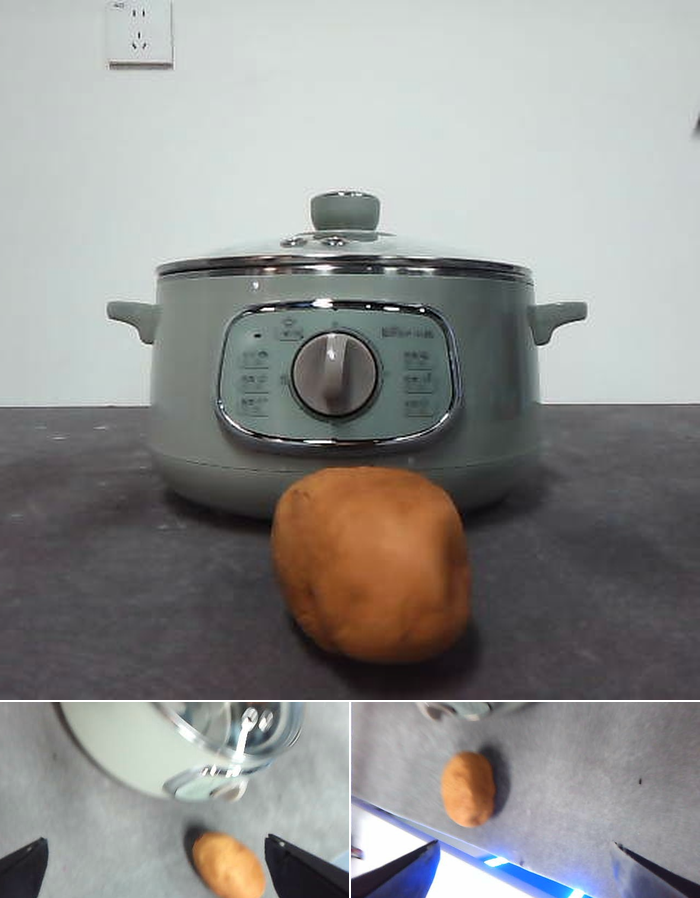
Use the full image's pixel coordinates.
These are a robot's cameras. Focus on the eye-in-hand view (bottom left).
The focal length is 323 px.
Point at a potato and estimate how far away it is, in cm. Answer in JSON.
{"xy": [229, 869], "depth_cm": 36.0}
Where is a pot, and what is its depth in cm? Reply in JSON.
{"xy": [131, 746], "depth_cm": 27.9}
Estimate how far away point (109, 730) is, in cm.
27.9
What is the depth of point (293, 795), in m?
0.533
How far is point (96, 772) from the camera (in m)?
0.353
